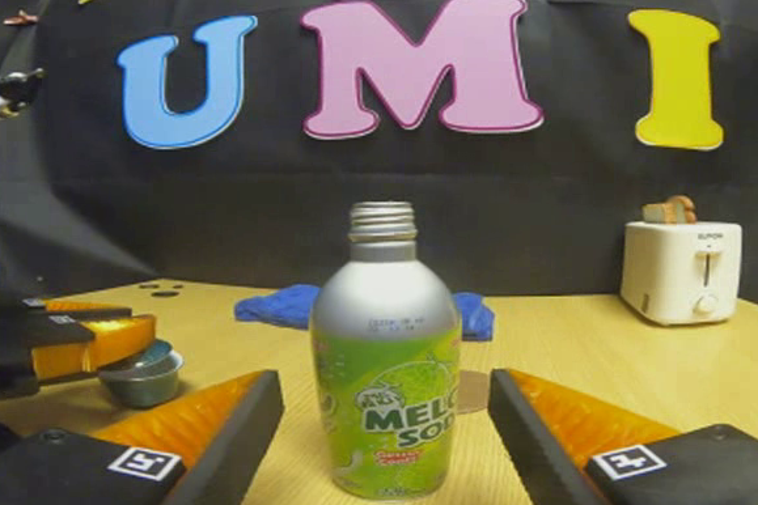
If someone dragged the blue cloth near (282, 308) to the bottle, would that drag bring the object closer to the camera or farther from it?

closer

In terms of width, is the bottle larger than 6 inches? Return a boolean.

false

